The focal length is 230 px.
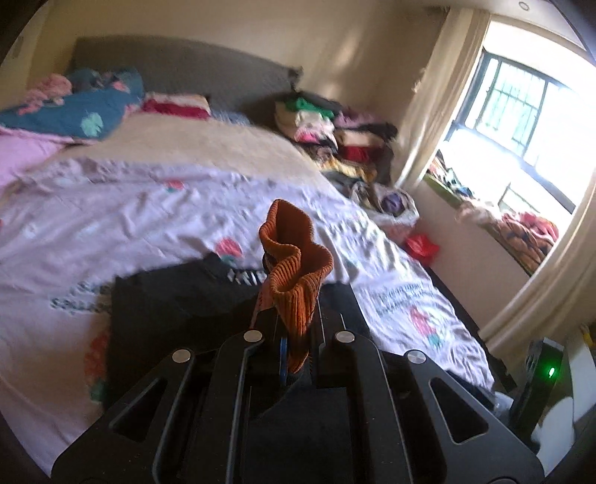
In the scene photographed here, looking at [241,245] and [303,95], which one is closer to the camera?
[241,245]

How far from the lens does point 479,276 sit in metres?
1.27

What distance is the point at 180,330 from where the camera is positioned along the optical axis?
0.24 meters

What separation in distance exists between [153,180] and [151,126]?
2.332 ft

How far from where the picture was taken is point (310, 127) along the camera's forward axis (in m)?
1.53

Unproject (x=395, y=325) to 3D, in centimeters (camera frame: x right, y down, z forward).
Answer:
(19.5, 17.5, 40.3)

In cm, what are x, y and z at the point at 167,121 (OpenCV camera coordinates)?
(-75.2, -66.9, 104.5)

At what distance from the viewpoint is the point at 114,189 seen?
0.39m

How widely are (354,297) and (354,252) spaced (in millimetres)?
211

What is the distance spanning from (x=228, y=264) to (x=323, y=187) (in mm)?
649

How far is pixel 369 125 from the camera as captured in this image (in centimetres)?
175.2

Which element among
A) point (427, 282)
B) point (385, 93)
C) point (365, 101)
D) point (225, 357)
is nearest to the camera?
point (225, 357)

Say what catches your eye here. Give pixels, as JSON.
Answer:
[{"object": "bright window", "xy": [521, 111]}]

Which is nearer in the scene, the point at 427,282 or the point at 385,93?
the point at 427,282

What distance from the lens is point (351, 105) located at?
2.25m

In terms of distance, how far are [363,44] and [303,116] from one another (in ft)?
4.77

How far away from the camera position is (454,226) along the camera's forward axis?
1.48 meters

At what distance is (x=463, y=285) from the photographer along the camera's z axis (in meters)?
1.38
